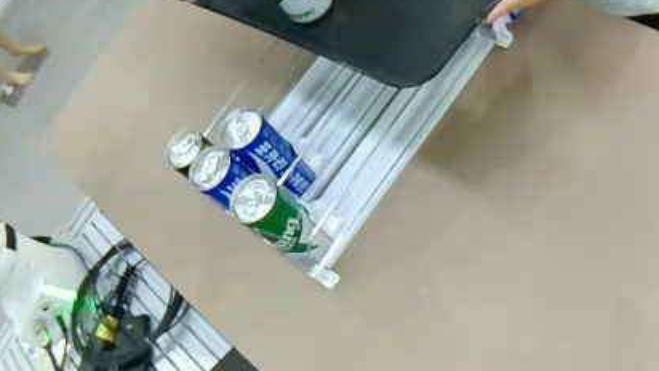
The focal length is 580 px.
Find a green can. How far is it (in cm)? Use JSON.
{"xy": [263, 205], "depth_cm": 54.7}
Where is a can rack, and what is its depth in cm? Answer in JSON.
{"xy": [351, 125], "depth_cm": 71.4}
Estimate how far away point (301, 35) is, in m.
0.564
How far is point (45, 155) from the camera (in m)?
2.611
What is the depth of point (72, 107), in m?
1.008
